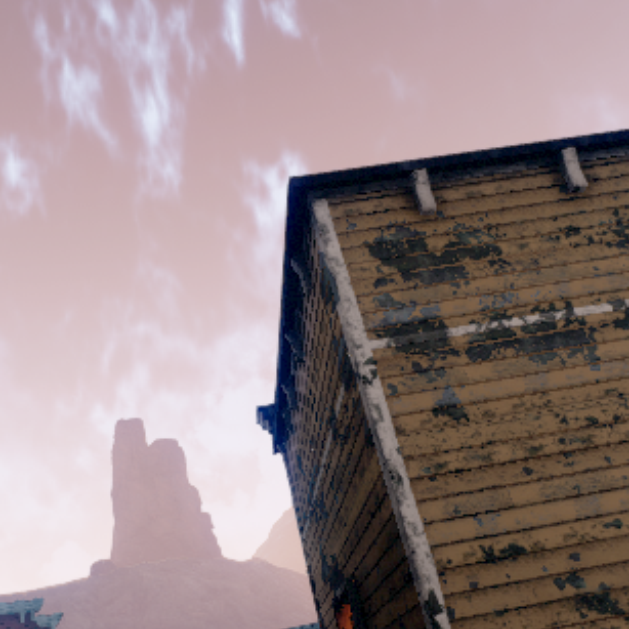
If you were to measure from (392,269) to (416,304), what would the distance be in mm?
500

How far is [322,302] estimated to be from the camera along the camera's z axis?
26.2 feet

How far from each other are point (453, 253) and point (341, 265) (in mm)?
1261

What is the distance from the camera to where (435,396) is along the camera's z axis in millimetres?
6549

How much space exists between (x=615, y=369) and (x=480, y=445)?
1.67m

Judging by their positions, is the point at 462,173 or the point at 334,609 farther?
the point at 334,609

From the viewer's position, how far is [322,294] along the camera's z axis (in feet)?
26.0

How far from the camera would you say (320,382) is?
8.83 meters

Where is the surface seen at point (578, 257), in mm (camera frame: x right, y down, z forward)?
(2831, -550, 7639)

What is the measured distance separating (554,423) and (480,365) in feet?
2.91

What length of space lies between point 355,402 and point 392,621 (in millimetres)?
2370

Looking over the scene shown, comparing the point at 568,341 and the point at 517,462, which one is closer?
the point at 517,462

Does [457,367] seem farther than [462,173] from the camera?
No

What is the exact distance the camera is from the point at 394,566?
20.6 feet

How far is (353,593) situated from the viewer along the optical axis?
329 inches

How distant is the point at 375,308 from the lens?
7.07 meters

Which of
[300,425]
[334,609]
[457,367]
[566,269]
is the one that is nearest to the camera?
[457,367]

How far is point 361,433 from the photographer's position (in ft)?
22.8

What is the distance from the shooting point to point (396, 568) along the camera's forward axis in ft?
20.6

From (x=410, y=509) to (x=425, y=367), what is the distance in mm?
1502

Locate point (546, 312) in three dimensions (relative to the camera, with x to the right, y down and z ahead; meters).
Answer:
(2.38, 0.04, 7.19)

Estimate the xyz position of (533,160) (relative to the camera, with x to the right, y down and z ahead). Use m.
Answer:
(2.52, -1.71, 8.37)

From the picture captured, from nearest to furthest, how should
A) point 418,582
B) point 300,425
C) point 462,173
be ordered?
1. point 418,582
2. point 462,173
3. point 300,425
